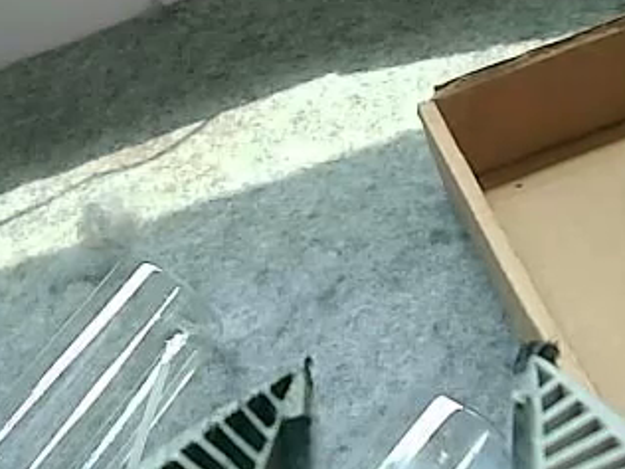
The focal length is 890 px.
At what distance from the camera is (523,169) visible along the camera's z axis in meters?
0.31

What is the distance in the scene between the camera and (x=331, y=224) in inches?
12.76

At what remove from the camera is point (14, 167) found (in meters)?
0.41

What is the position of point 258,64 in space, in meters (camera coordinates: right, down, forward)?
(-0.025, -0.077, 0.406)

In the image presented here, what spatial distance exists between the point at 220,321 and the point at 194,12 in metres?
0.20

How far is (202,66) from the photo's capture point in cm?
41.8

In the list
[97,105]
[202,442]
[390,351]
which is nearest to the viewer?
[202,442]

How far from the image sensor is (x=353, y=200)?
329 millimetres

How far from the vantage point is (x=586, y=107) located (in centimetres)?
30.5

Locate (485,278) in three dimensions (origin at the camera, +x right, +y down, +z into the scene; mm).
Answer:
(56, 14, 287)

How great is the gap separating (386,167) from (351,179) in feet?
0.05

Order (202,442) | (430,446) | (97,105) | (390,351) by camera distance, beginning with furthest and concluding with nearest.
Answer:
1. (97,105)
2. (390,351)
3. (430,446)
4. (202,442)

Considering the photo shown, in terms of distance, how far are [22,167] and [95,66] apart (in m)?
0.07

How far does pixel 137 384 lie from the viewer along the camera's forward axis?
30.0 cm

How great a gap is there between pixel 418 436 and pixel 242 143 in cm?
16.1

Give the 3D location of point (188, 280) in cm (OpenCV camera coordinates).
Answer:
(-4.5, 1.7, 32.7)

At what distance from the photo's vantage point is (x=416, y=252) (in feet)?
0.99

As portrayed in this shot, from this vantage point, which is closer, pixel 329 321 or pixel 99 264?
pixel 329 321

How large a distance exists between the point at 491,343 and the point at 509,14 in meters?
0.17

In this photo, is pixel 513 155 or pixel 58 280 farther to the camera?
pixel 58 280

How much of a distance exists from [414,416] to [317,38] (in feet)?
0.67

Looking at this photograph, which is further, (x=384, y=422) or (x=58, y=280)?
(x=58, y=280)

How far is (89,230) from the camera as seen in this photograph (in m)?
0.36
